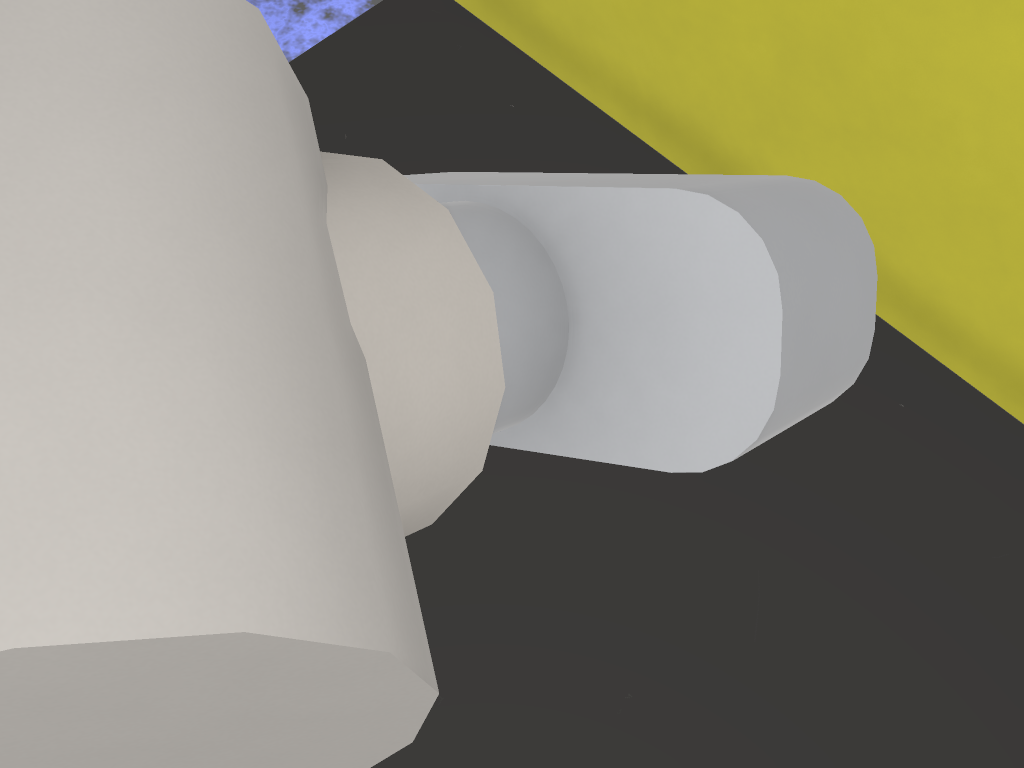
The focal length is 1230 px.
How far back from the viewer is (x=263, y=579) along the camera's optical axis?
0.133 metres

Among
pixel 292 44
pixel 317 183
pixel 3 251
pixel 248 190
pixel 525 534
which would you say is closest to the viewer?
pixel 3 251

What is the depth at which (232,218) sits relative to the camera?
0.162 metres

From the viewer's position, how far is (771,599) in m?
0.749

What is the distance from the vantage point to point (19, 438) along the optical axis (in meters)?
0.128

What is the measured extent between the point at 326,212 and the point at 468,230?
5.6 cm

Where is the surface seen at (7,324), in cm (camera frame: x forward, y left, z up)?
(13.5, 5.5, 0.7)

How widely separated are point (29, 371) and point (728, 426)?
152 mm

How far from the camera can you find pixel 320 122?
931mm

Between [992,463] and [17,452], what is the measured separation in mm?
764

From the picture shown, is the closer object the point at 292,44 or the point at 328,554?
the point at 328,554

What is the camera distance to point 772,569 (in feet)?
2.490

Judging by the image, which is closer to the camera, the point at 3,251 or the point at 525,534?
the point at 3,251

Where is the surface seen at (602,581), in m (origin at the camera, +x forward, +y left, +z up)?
(0.753, -0.055, -0.121)

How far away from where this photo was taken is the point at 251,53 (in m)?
0.187

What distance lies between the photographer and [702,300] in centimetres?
24.8

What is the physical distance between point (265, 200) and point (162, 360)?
0.123ft

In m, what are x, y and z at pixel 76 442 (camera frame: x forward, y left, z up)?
(0.131, 0.046, -0.006)

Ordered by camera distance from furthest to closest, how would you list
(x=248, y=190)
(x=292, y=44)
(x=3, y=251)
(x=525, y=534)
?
(x=292, y=44) > (x=525, y=534) > (x=248, y=190) > (x=3, y=251)

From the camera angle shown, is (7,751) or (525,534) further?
(525,534)

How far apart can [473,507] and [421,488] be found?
0.568 m

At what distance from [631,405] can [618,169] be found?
0.675 metres

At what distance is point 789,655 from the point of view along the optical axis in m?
0.732
